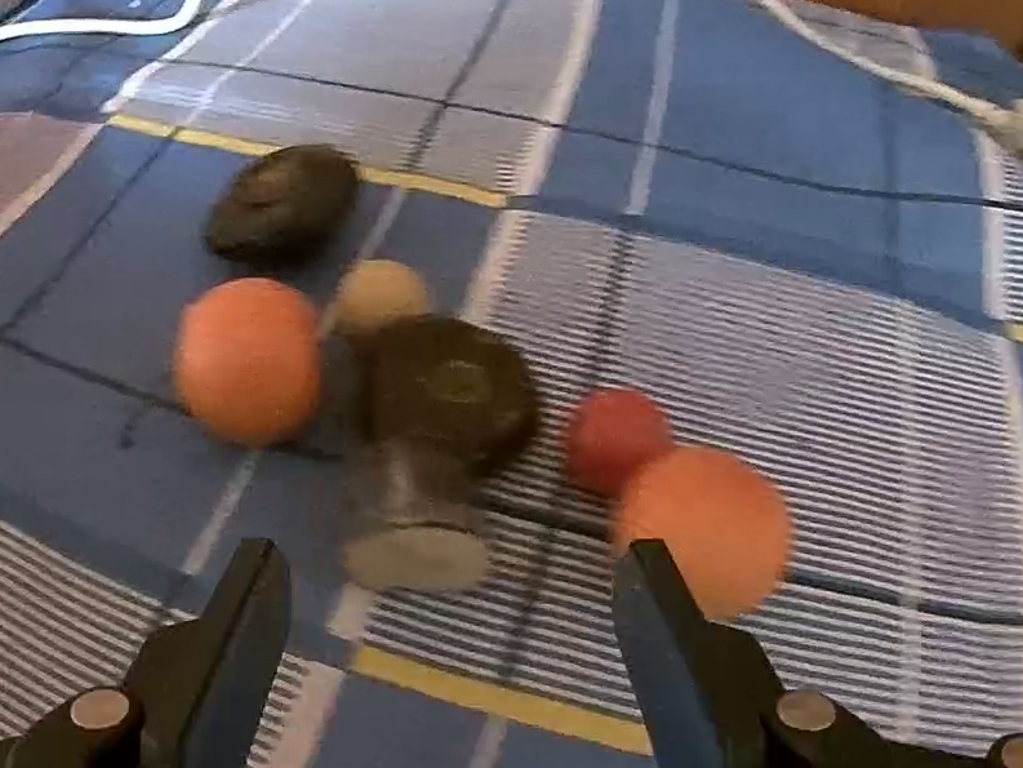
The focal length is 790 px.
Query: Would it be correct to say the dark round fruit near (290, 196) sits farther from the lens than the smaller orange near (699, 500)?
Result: Yes.
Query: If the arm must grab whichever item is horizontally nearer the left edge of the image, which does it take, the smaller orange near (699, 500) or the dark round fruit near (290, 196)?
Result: The dark round fruit.
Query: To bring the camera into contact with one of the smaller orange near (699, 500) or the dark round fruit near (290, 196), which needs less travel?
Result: The smaller orange.
